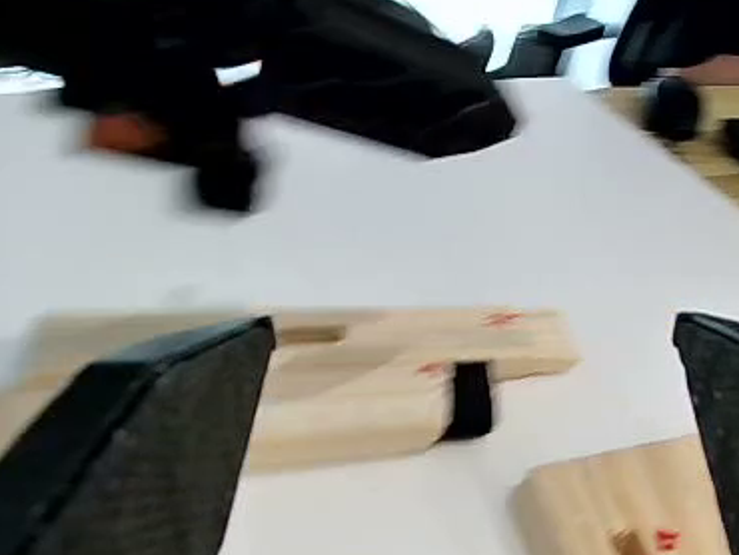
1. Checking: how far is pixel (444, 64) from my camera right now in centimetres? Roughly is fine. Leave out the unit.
15
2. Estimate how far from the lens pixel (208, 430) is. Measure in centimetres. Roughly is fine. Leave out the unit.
8
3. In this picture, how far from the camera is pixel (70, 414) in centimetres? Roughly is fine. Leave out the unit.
7
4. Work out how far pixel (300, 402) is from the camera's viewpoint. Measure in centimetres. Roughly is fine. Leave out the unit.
26
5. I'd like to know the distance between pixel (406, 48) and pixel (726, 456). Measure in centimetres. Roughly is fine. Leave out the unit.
11
